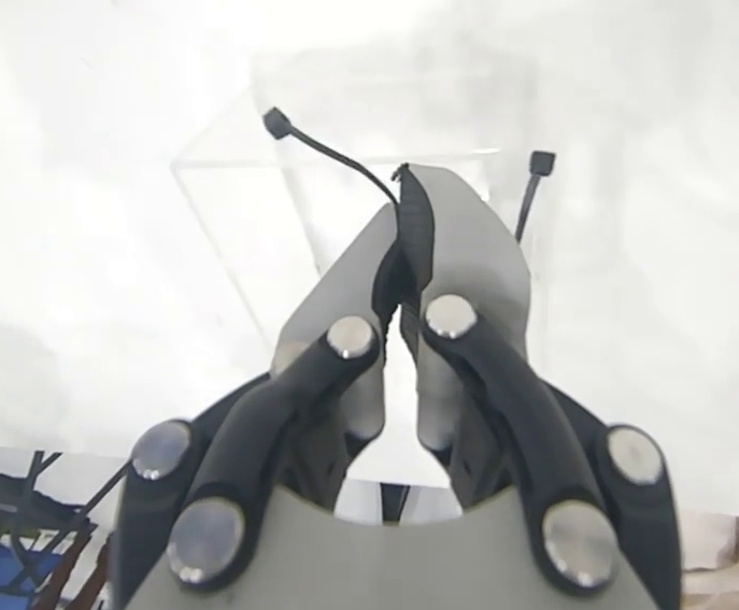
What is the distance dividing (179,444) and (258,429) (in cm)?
1.1

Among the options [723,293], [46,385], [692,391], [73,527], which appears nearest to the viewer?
[723,293]

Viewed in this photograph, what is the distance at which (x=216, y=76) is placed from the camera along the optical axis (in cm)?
14.1

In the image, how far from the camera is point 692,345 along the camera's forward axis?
188 millimetres

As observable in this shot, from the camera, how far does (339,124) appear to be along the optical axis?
0.474ft

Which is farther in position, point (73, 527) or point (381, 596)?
point (73, 527)

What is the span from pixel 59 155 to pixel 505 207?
16.6 centimetres

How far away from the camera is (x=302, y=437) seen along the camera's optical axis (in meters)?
0.072

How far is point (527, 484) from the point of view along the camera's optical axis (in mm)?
64

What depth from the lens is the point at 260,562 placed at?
6.8cm

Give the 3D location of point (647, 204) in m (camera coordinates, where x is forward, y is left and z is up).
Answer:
(0.142, -0.089, 0.033)

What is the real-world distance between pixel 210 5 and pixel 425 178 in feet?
0.273

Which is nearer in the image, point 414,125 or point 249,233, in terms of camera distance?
point 414,125

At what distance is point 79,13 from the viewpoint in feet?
0.439

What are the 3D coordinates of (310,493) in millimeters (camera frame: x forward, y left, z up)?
(76, 7, -25)

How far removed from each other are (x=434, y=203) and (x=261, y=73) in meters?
0.081

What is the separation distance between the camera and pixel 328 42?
0.124m

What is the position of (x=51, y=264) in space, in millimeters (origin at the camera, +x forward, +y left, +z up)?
(245, 149, 23)

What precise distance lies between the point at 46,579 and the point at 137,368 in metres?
2.397

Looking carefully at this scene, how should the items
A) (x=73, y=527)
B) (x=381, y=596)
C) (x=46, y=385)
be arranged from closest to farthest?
(x=381, y=596) < (x=46, y=385) < (x=73, y=527)

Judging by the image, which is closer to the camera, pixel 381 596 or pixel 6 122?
pixel 381 596

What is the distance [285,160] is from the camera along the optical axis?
0.161m

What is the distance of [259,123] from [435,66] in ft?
0.199
